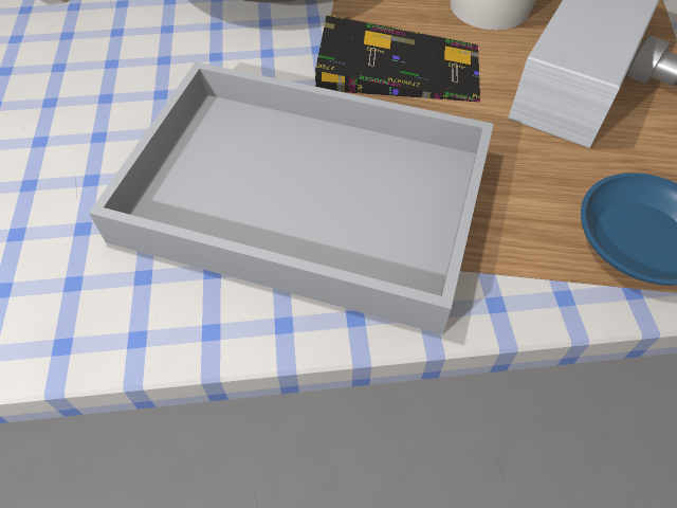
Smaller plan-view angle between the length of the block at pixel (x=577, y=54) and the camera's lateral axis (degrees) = 60
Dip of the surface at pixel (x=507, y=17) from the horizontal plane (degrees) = 81
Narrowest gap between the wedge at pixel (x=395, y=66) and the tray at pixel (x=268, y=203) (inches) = 1.1
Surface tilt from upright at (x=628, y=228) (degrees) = 90
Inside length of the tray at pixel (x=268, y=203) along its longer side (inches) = 7.7
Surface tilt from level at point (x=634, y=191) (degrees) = 44
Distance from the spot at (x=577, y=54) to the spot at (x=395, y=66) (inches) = 5.0
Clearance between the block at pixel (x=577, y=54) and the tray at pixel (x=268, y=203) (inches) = 1.6
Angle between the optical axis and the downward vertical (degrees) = 34
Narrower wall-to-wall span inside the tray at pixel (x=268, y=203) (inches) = 5.1
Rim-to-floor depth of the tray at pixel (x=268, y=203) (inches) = 0.9
